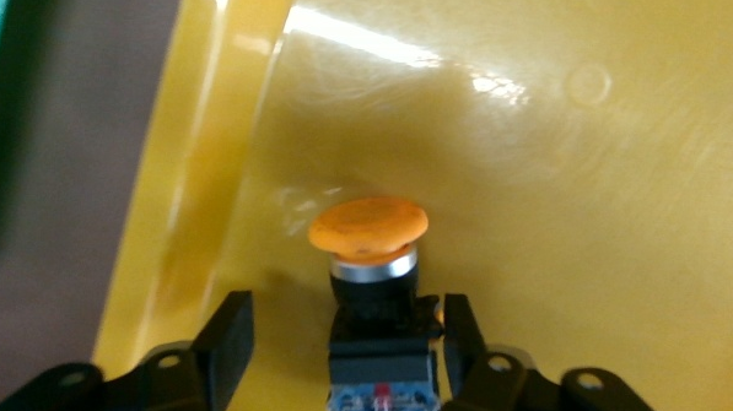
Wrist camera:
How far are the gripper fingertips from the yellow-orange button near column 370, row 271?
About 1.0 inches.
